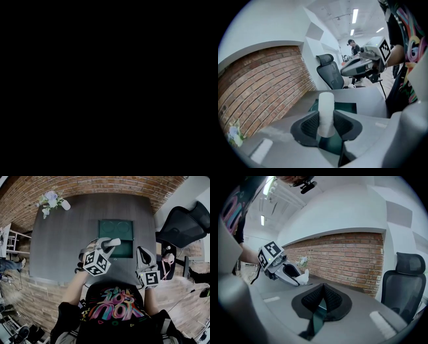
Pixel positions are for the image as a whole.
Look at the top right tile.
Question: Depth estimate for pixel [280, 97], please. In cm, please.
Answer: 37.8 centimetres

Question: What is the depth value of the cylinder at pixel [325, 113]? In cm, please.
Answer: 9.5 centimetres

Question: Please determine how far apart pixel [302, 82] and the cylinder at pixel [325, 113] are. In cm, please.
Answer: 63.1 centimetres

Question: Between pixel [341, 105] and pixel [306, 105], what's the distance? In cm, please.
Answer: 32.0 centimetres

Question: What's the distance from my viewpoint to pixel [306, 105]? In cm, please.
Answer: 42.9 centimetres

